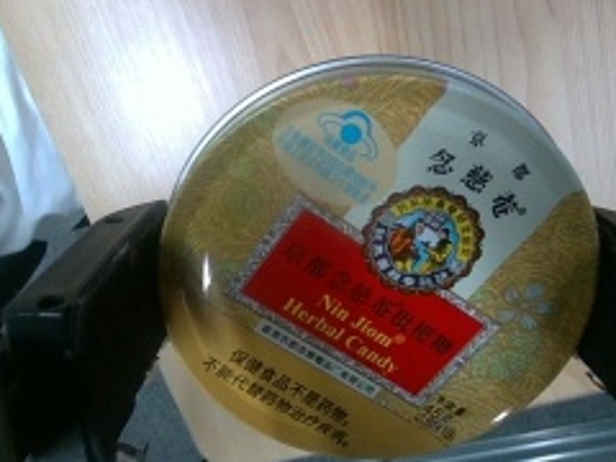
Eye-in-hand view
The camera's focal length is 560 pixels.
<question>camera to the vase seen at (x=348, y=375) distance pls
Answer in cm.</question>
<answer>Not in view</answer>
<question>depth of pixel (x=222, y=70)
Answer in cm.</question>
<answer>Approx. 27.1 centimetres</answer>
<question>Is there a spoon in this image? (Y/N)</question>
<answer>N</answer>
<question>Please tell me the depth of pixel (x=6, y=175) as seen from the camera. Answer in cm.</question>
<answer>Approx. 32.3 centimetres</answer>
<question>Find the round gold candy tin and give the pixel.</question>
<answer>(x=378, y=265)</answer>
